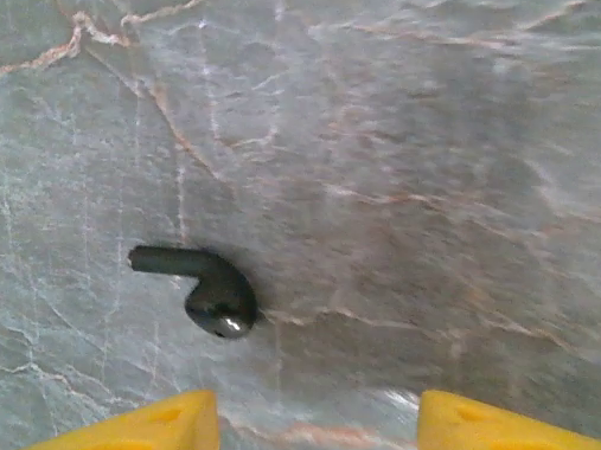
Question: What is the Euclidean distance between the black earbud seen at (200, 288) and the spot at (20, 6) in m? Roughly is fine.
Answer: 0.08 m

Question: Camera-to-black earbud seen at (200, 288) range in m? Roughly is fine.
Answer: 0.10 m

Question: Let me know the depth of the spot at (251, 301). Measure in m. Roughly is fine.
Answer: 0.10 m

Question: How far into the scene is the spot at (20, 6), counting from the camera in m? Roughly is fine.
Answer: 0.11 m

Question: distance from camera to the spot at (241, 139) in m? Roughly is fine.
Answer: 0.10 m

